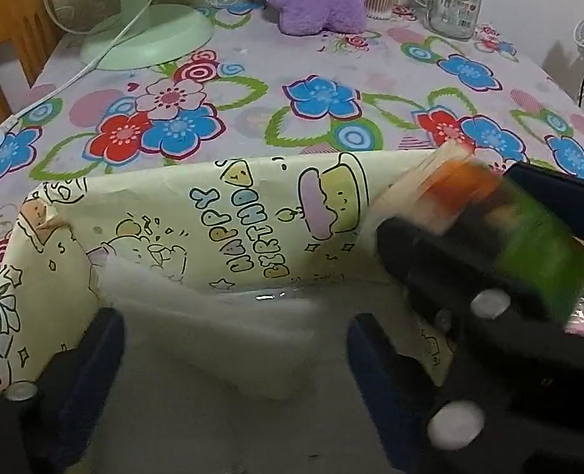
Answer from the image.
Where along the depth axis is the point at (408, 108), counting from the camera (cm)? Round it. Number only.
35
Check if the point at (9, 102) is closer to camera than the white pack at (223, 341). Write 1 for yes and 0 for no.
0
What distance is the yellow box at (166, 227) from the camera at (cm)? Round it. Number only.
16
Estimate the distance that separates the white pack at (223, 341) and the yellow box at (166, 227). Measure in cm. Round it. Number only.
6
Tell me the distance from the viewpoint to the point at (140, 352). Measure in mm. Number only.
188
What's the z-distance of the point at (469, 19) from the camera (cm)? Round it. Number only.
46
